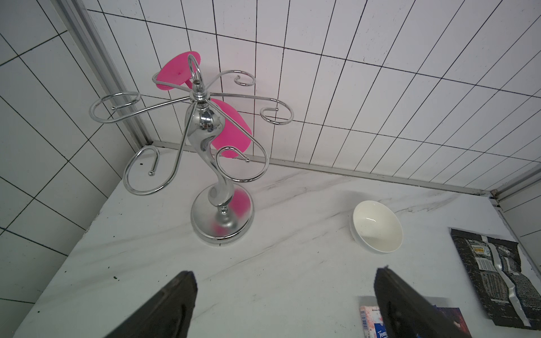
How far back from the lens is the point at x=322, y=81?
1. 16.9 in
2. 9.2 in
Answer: 1
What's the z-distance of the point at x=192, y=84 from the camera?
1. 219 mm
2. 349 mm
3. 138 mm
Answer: 1
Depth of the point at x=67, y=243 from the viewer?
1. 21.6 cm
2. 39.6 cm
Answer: 2
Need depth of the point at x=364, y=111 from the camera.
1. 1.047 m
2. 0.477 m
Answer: 2
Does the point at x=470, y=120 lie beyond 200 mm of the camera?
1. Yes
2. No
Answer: 1
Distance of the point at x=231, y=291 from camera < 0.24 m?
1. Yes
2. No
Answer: 2
